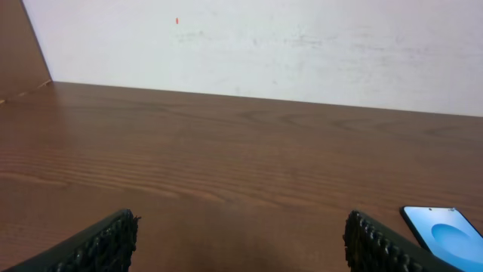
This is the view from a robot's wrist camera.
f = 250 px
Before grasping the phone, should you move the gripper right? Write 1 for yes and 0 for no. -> 1
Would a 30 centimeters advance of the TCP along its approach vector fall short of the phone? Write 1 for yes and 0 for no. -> 0
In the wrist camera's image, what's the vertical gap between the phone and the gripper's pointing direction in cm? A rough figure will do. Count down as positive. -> 16
